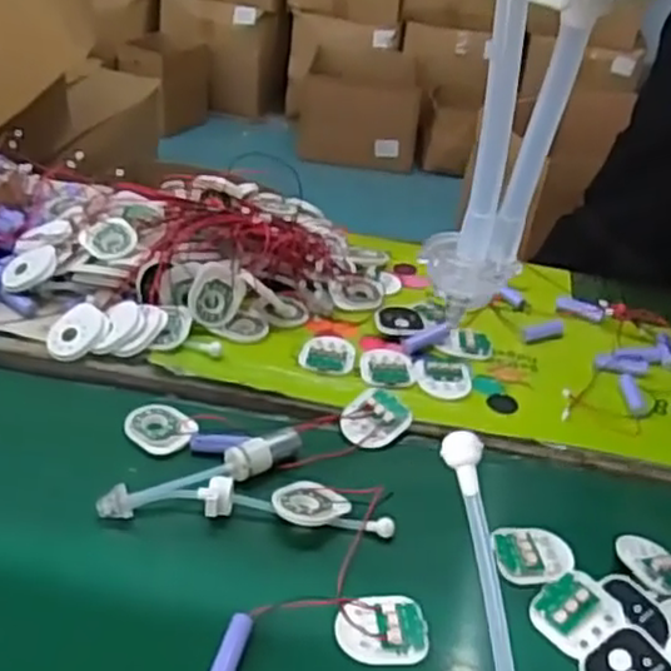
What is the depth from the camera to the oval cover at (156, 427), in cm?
68.7
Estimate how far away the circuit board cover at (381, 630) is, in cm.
53.6
